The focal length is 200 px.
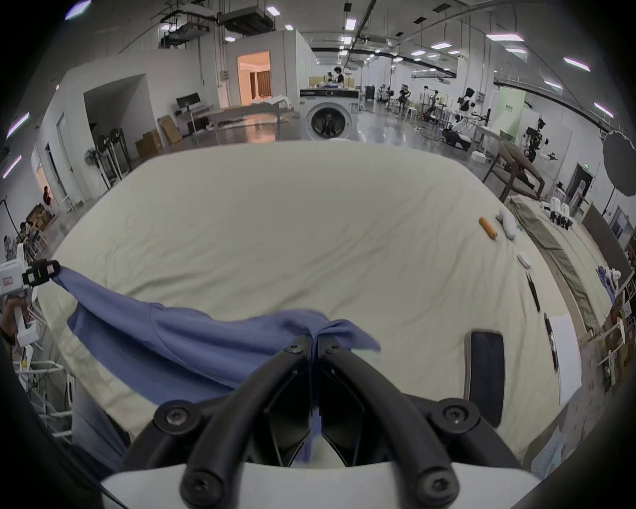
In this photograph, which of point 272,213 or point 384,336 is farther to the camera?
point 272,213

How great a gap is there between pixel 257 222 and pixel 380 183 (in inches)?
14.67

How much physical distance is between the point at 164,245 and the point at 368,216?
1.601ft

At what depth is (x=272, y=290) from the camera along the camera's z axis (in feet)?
0.996

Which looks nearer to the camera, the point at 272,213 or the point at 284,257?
the point at 284,257

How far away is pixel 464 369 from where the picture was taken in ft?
0.661

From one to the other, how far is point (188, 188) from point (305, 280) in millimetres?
560

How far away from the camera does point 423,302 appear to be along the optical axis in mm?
283

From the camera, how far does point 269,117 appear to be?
4.823 meters

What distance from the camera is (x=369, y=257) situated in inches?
13.70

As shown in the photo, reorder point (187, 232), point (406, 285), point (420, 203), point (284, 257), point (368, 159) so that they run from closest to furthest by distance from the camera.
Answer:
point (406, 285) < point (284, 257) < point (187, 232) < point (420, 203) < point (368, 159)

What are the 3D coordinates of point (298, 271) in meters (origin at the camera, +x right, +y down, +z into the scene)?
(-0.034, 0.029, 0.329)

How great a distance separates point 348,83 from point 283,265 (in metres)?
7.459

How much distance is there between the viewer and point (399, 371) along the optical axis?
21.6 centimetres

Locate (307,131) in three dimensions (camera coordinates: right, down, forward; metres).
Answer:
(-0.112, -1.289, 1.780)

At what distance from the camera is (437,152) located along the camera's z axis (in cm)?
277.9

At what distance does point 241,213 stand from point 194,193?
0.246 meters

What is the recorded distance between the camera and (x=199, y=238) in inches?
15.13

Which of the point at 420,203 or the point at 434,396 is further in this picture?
the point at 420,203

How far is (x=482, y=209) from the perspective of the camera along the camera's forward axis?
1.601ft

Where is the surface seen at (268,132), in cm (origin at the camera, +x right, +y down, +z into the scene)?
(-103.2, -249.7, 342.0)

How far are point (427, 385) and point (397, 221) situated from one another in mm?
339

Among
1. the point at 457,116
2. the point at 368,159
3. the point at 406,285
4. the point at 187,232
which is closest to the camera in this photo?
the point at 406,285
